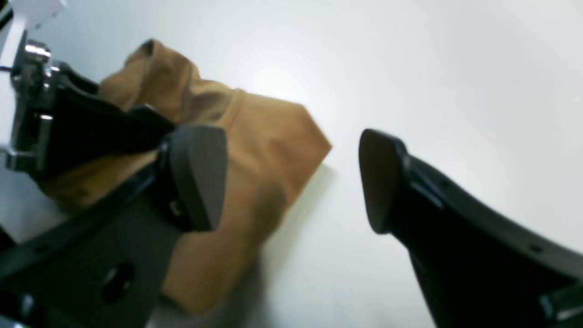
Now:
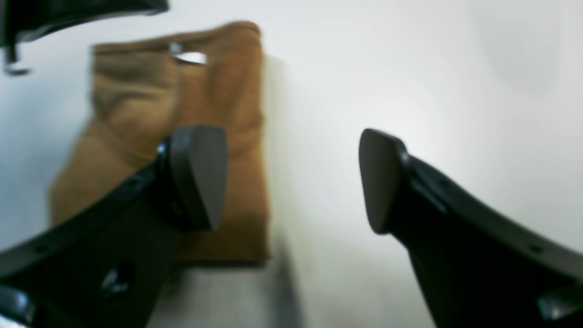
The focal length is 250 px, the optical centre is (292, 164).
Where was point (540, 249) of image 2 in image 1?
on the gripper
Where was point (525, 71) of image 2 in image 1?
out of view
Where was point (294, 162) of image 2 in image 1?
hidden
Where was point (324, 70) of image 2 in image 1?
[475, 143]
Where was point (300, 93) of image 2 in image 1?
[441, 158]
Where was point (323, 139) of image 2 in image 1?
hidden
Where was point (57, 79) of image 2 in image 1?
[199, 51]
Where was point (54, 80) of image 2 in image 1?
[196, 51]
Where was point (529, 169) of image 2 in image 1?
out of view
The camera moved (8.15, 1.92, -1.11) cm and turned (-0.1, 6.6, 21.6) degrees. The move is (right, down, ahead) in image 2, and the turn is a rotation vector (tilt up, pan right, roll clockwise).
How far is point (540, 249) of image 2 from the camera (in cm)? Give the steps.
Match in image 1: it moves with the camera, so can't triangulate
Depth by eye: about 4.7 cm
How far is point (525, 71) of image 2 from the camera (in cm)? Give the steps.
Match in image 1: out of view, so can't triangulate
Depth by eye: about 22.0 cm
